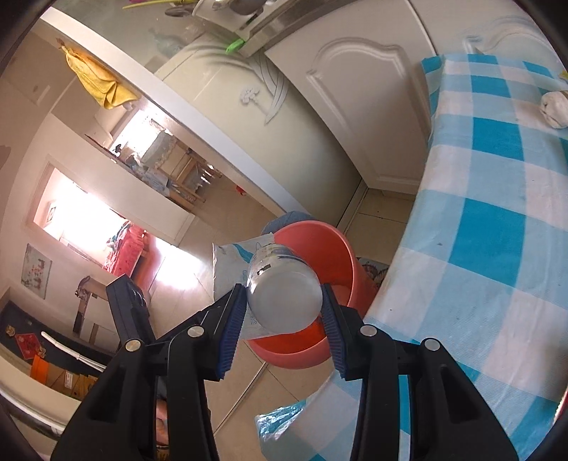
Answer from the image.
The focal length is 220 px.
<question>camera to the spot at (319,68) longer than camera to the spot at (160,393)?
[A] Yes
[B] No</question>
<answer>A</answer>
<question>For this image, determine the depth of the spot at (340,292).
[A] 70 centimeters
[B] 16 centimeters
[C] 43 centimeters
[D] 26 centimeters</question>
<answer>C</answer>
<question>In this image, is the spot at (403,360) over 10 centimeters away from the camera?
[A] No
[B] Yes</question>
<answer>A</answer>
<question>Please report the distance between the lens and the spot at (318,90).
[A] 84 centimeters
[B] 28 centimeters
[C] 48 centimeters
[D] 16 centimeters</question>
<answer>C</answer>
